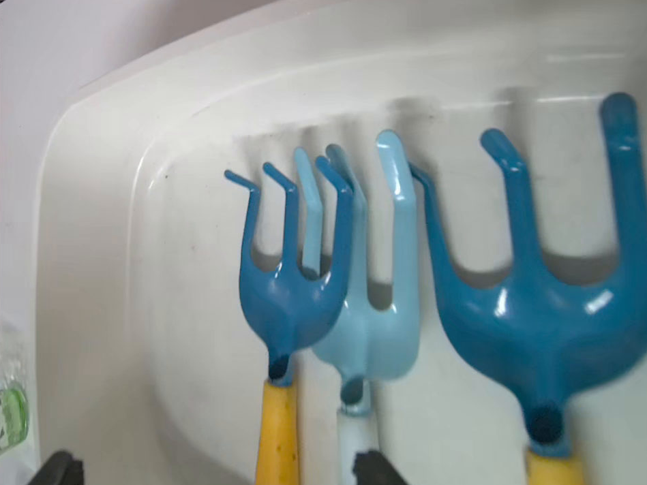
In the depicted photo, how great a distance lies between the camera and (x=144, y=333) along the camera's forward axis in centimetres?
32.1

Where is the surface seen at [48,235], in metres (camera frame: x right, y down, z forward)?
(-0.176, -0.004, 0.263)

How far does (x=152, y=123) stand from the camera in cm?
26.6

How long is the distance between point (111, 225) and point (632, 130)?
0.903ft

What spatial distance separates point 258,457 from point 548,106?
204 millimetres

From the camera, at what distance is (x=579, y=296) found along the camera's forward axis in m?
0.19

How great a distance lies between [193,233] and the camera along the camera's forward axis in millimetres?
295

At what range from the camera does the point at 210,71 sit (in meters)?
0.20

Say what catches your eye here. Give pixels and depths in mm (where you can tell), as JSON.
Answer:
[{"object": "yellow handle", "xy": [277, 476], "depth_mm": 247}, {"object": "whitish handle", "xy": [358, 462]}]

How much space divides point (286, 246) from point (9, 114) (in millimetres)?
396

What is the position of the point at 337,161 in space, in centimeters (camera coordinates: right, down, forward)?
(0.5, -3.7, 22.9)

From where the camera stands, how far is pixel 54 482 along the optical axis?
76 millimetres

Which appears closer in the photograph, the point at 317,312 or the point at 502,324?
the point at 502,324

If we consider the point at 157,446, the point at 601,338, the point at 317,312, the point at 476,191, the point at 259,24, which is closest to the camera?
the point at 259,24

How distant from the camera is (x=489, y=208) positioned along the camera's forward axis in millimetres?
209

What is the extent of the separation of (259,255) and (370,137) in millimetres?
88

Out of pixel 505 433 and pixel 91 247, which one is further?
pixel 91 247

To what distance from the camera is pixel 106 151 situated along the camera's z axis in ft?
0.89
